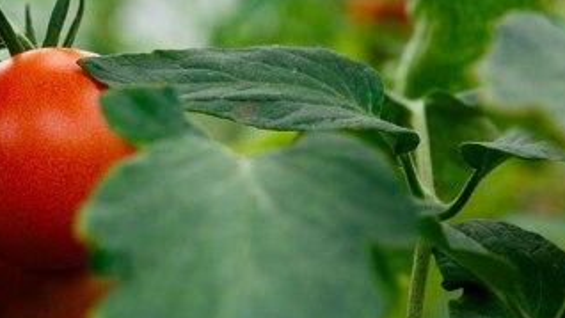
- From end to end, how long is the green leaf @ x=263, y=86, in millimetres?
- Approx. 91 millimeters
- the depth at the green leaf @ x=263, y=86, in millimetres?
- Approx. 489 millimeters
